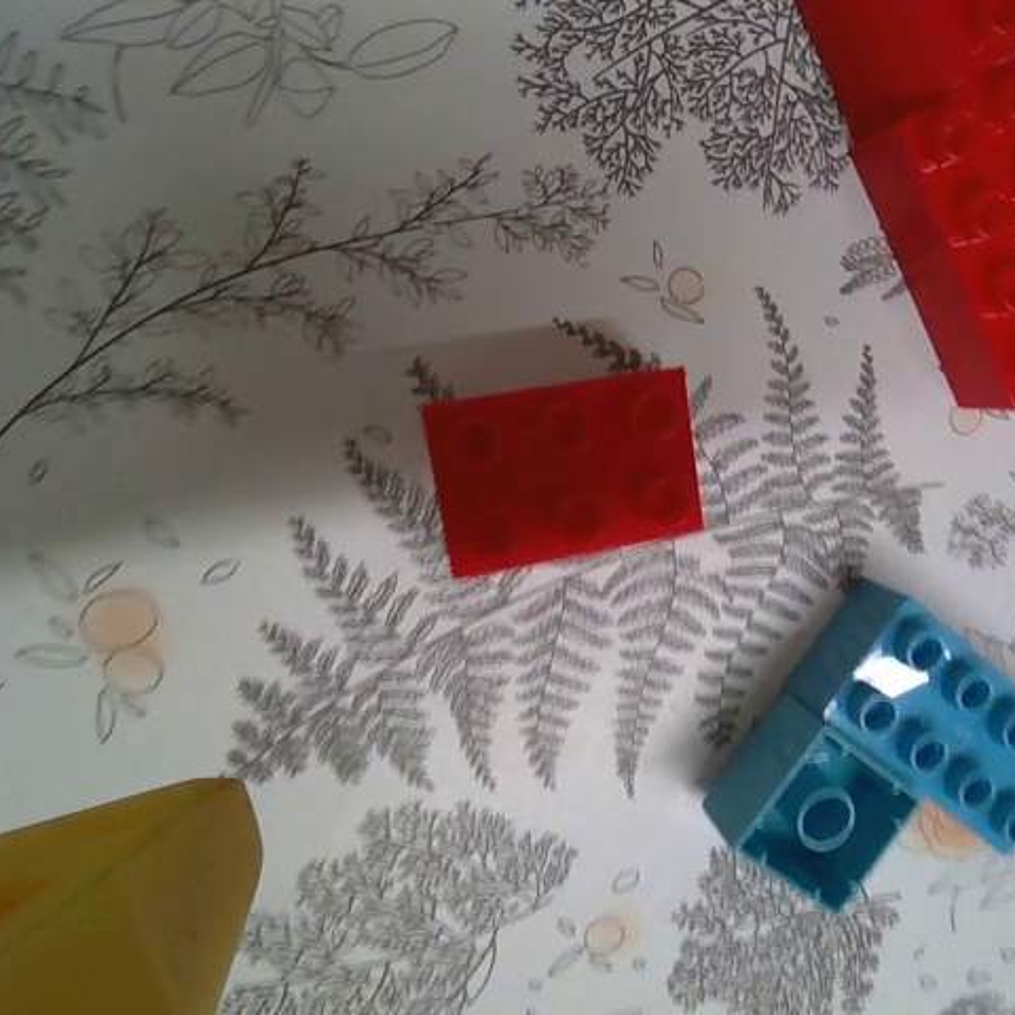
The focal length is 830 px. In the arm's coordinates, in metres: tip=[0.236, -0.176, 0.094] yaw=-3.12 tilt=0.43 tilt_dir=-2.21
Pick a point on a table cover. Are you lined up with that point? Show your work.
Table cover: at (263, 318)
Where the gripper would land: (534, 633)
Offset right in the picture ≈ -0.048 m
Offset up in the picture ≈ 0.064 m
Picture right, in the arm's axes = (cos(yaw), sin(yaw)) = (cos(-3.12), sin(-3.12)) = (-1.000, -0.022)
Picture up, in the arm's axes = (-sin(yaw), cos(yaw)) = (0.022, -1.000)
Move = offset right * picture right + offset up * picture up = -0.048 * (-1.000, -0.022) + 0.064 * (0.022, -1.000) = (0.049, -0.063) m
Goal = tip + move = (0.236, -0.176) + (0.049, -0.063) = (0.285, -0.239) m
Distance to move = sqrt(0.049^2 + (-0.063)^2) = 0.080 m
Lined up (within 0.02 m)? 0.080 >= 0.02, so no
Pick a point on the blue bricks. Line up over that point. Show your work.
Blue bricks: at (895, 741)
Where the gripper would land: (534, 633)
Offset right in the picture ≈ 0.073 m
Offset up in the picture ≈ -0.025 m
Picture right, in the arm's axes = (cos(yaw), sin(yaw)) = (cos(-3.12), sin(-3.12)) = (-1.000, -0.022)
Picture up, in the arm's axes = (-sin(yaw), cos(yaw)) = (0.022, -1.000)
Move = offset right * picture right + offset up * picture up = 0.073 * (-1.000, -0.022) + (-0.025) * (0.022, -1.000) = (-0.074, 0.023) m
Goal = tip + move = (0.236, -0.176) + (-0.074, 0.023) = (0.162, -0.153) m
Distance to move = sqrt((-0.074)^2 + 0.023^2) = 0.077 m
Lined up before moving (within 0.02 m)? 0.077 >= 0.02, so no
